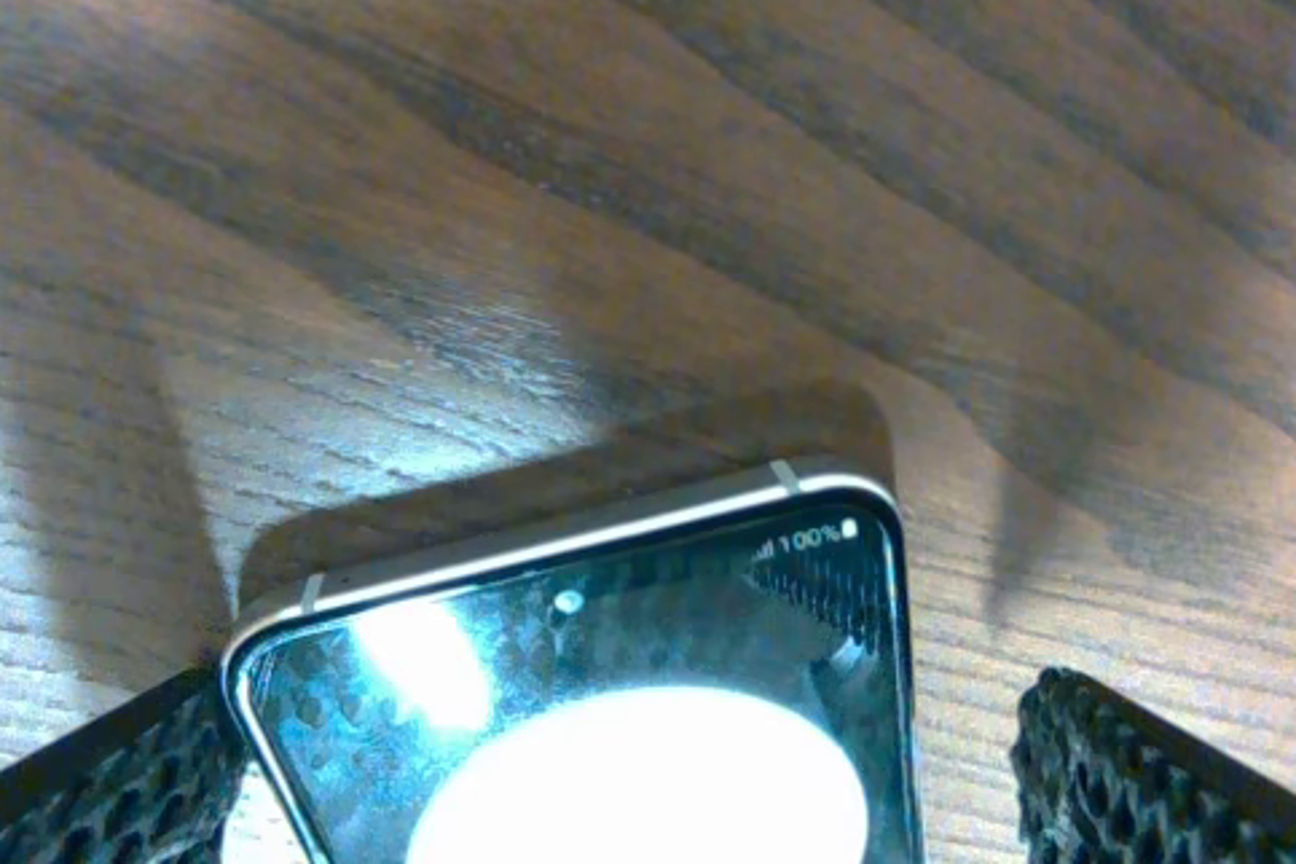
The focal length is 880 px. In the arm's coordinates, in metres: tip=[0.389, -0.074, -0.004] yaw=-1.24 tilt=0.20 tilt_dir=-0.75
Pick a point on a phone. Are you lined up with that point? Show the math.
Phone: at (583, 704)
Where the gripper would land: (625, 721)
Gap right in the image ≈ -0.004 m
Gap up in the image ≈ 0.004 m
Image right, in the arm's axes = (cos(yaw), sin(yaw)) = (cos(-1.24), sin(-1.24)) = (0.325, -0.946)
Image up, in the arm's axes = (-sin(yaw), cos(yaw)) = (0.946, 0.325)
Move = gap right * image right + gap up * image up = -0.004 * (0.325, -0.946) + 0.004 * (0.946, 0.325) = (0.002, 0.005) m
Goal = tip + move = (0.389, -0.074) + (0.002, 0.005) = (0.391, -0.069) m
Length of the move = sqrt(0.002^2 + 0.005^2) = 0.005 m
Lined up (within 0.02 m)? 0.005 < 0.02, so yes
